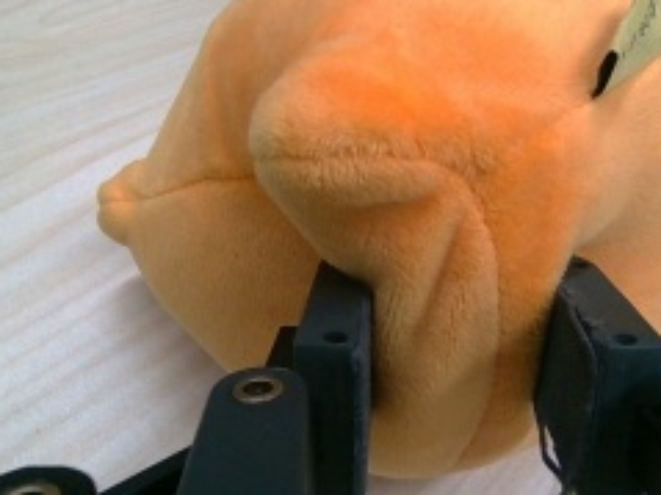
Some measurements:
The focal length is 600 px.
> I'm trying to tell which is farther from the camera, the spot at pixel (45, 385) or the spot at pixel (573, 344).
The spot at pixel (45, 385).
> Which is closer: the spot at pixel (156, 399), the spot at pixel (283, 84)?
The spot at pixel (283, 84).
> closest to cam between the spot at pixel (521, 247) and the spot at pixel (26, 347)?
The spot at pixel (521, 247).
